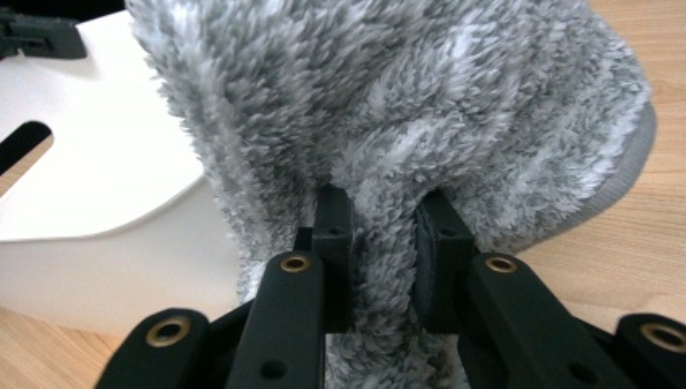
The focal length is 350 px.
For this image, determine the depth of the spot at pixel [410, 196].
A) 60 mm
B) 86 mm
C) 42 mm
B) 86 mm
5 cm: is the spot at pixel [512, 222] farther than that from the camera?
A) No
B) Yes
B) Yes
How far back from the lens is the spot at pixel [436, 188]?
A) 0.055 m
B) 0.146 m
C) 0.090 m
C) 0.090 m
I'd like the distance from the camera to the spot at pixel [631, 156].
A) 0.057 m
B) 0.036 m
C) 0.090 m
C) 0.090 m
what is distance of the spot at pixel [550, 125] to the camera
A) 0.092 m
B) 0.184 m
A) 0.092 m
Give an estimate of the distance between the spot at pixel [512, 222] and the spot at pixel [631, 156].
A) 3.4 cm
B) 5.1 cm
A) 3.4 cm
